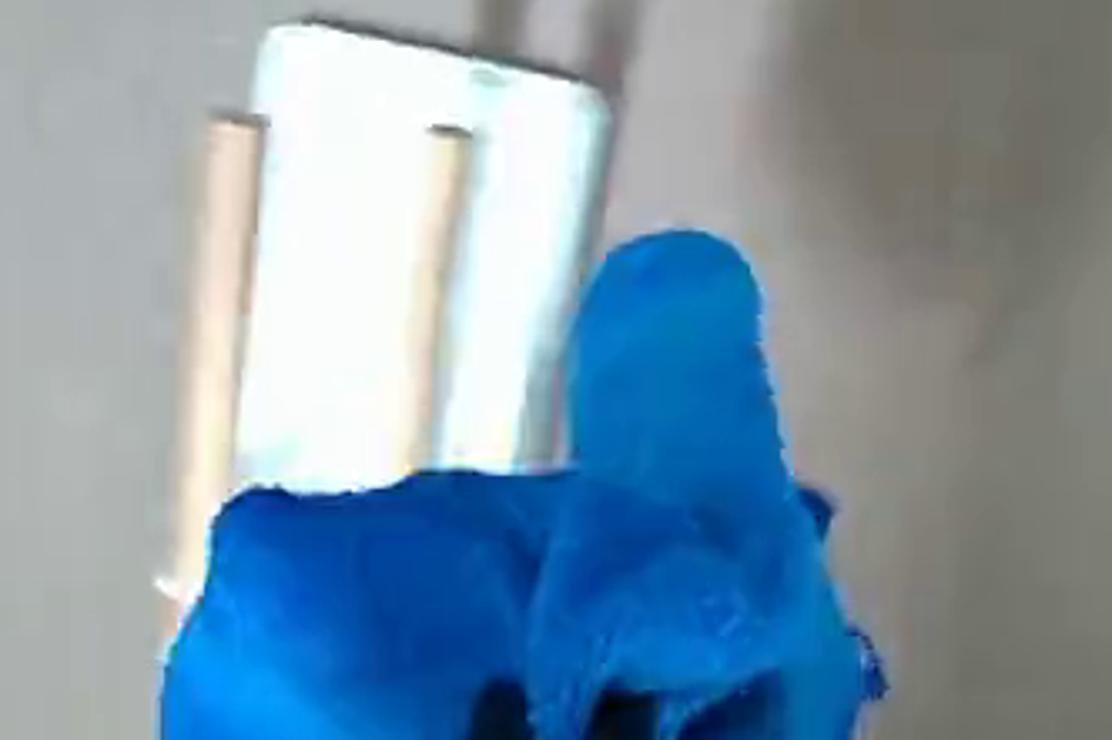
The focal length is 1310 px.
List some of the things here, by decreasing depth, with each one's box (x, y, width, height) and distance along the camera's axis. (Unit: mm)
- wooden stick: [402, 127, 74, 345]; 318 mm
- wooden stick: [167, 114, 98, 516]; 293 mm

